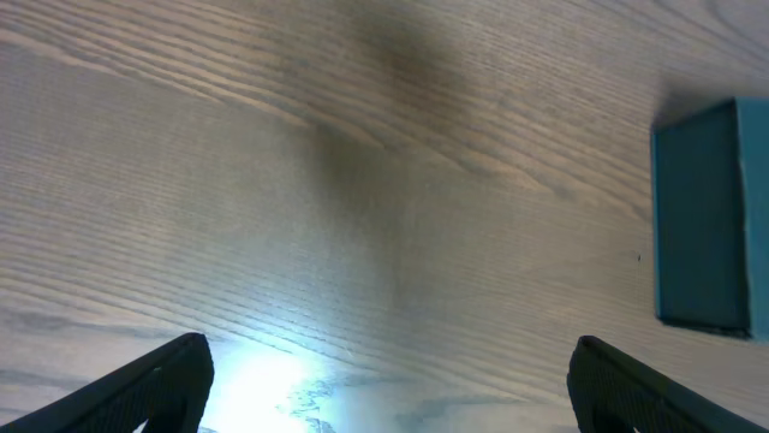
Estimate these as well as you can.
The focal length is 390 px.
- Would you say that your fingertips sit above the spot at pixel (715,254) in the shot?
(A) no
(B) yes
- A
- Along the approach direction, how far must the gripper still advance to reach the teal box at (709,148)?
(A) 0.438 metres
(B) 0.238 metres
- B
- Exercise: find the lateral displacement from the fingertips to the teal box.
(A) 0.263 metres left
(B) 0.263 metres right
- B
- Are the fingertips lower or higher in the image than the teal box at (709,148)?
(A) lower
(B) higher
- A
